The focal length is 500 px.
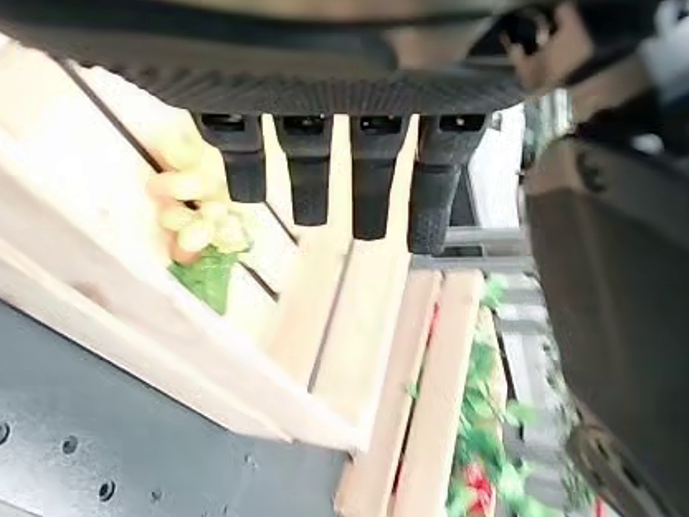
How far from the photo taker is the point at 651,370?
7.0 cm

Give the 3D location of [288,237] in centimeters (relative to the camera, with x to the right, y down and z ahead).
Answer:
(-5.9, -2.4, 52.4)

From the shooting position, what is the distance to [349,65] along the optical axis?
61 millimetres

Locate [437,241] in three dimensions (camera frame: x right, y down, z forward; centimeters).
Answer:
(2.9, -0.6, 15.9)

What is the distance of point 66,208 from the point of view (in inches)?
7.76

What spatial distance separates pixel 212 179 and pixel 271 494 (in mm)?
326

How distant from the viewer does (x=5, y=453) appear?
271mm

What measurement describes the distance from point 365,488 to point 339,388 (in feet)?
0.846

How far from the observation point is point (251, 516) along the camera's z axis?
469 mm

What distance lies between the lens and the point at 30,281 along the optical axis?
0.248 m

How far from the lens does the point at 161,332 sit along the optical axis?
0.917 ft

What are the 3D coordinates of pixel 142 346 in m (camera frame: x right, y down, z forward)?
(-0.122, 0.052, 0.299)

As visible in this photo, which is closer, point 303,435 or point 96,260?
point 96,260

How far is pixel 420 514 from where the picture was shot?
1.873ft

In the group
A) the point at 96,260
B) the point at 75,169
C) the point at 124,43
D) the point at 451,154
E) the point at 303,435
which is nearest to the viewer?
the point at 124,43

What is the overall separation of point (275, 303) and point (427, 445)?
0.289 m

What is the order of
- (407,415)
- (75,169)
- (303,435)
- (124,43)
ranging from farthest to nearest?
(407,415), (303,435), (75,169), (124,43)

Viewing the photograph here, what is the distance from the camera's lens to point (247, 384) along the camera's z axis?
32.8 centimetres

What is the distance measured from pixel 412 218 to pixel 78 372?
0.261 meters

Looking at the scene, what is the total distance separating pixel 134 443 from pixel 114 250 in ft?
0.648

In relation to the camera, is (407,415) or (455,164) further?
(407,415)

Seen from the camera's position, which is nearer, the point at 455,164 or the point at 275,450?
the point at 455,164

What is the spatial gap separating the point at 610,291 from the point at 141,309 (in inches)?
9.34
